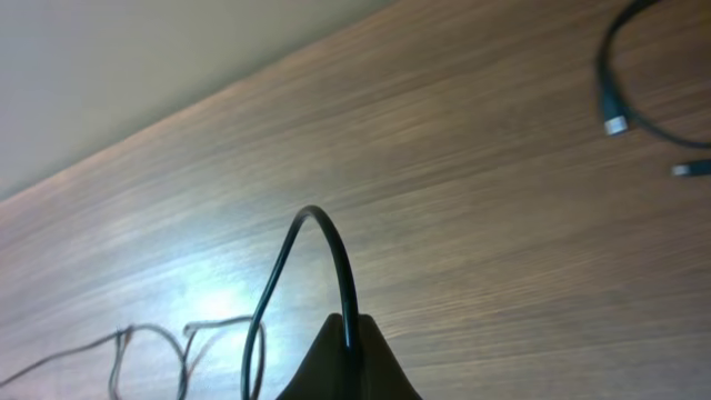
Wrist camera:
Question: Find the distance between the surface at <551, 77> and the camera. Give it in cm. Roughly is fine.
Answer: 36 centimeters.

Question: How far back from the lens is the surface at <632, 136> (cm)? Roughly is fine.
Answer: 32 centimeters.

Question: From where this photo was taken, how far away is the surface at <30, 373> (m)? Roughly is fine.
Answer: 0.53 meters.

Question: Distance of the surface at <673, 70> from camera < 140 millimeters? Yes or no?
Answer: No.

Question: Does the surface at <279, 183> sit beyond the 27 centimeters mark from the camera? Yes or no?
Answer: Yes.

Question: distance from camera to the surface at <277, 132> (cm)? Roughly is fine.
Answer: 47 centimeters.

